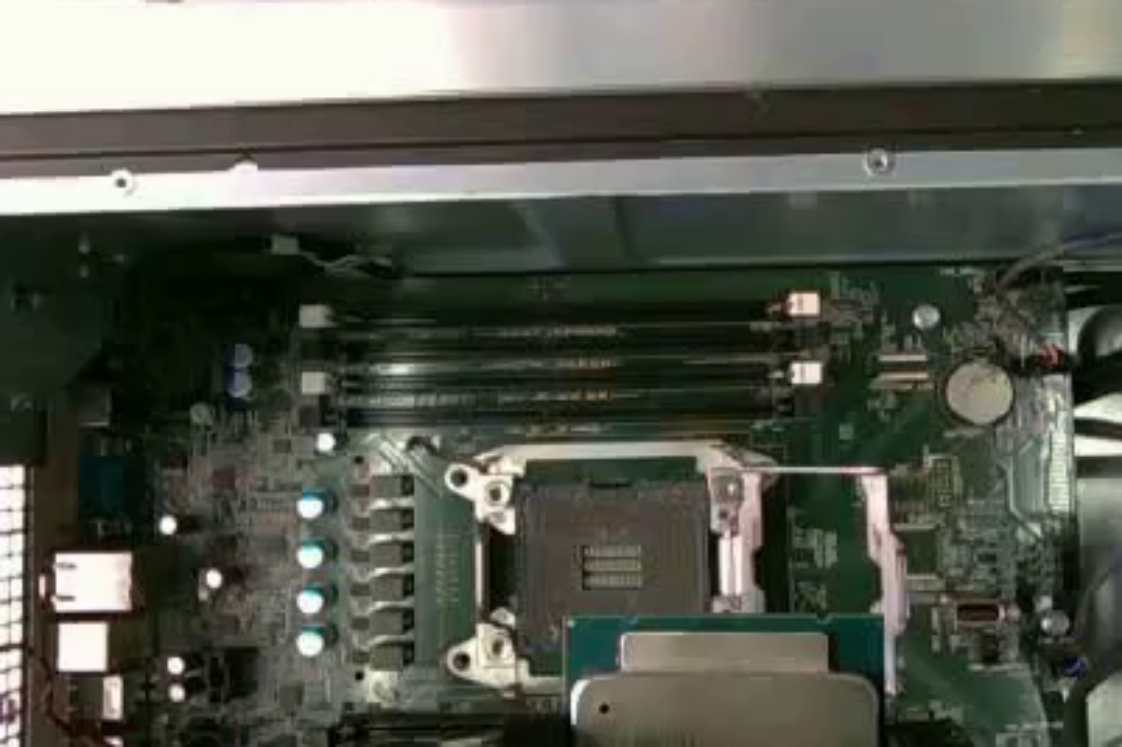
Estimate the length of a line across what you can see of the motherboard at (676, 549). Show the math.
Actual span ≈ 28.3 cm
Opposite edges: (141, 578), (1072, 529)
Span in pixels = sqrt((1072 - 141)^2 + (578 - 529)^2) = 932 px
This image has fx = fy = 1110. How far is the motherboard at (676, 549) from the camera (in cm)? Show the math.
Distance = focal length * actual span / span in pixels = 1110 * 28.3 / 932 = 33.7 cm
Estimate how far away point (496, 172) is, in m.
0.20
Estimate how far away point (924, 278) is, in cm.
34.6
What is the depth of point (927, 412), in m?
0.34
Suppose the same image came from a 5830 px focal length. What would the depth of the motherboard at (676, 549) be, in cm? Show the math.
Distance = focal length * actual span / span in pixels = 5830 * 28.3 / 932 = 177.0 cm
